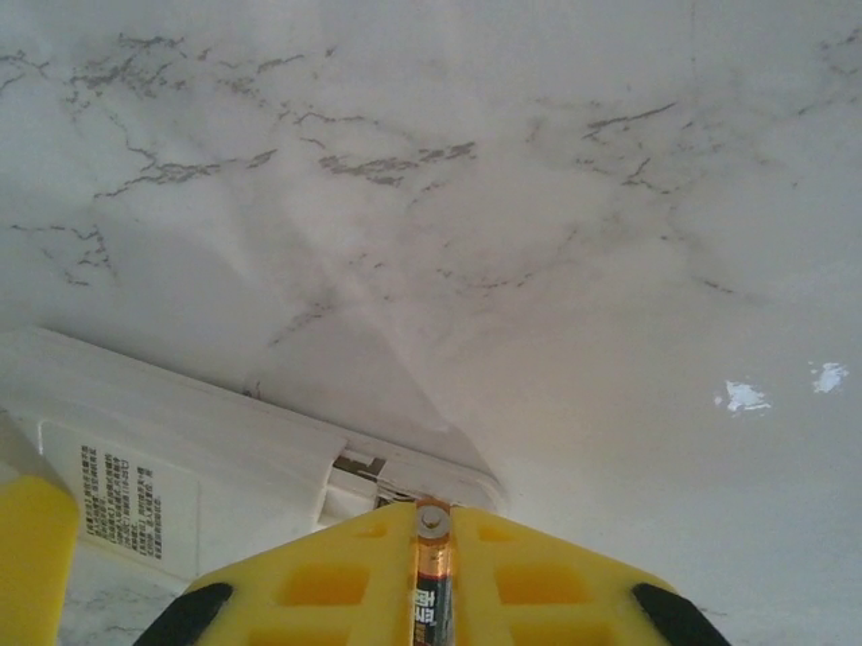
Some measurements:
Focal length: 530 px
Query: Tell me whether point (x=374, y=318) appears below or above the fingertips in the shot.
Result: above
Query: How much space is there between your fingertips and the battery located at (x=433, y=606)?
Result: 0.020 m
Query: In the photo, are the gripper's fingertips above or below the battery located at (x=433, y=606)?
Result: above
